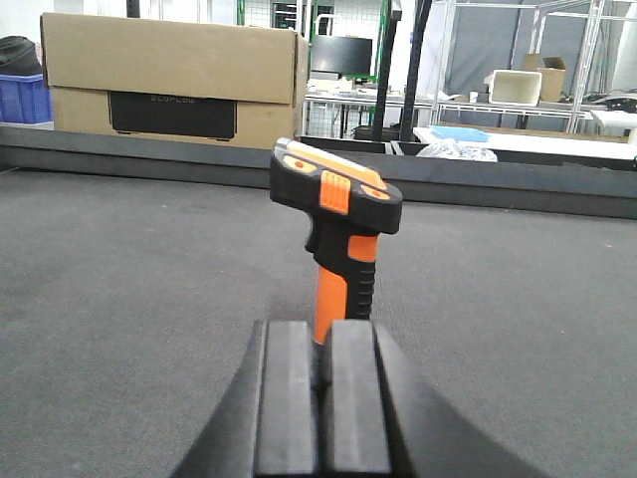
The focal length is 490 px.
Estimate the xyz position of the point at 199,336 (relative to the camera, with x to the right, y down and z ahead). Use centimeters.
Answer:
(-10.5, 10.1, 43.6)

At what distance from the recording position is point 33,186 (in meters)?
0.86

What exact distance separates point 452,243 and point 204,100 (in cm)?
53.8

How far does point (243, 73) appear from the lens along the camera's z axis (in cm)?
92.1

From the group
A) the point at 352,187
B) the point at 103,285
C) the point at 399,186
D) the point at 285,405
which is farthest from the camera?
the point at 399,186

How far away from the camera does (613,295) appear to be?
573 millimetres

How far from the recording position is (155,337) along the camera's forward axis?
429mm

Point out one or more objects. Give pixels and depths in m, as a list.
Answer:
- scanner gun [337,214]: 0.336 m

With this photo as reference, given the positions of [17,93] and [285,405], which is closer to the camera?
[285,405]

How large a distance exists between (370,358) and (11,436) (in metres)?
0.31

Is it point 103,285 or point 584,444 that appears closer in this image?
point 584,444

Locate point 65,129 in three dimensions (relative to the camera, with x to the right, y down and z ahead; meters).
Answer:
(-0.492, -0.178, 0.960)

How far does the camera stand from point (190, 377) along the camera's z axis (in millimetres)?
378

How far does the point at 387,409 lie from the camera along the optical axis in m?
0.09

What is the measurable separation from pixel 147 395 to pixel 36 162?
0.78m

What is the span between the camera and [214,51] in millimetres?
910

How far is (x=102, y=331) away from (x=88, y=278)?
11.7 centimetres

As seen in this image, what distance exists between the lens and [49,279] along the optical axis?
0.52 metres
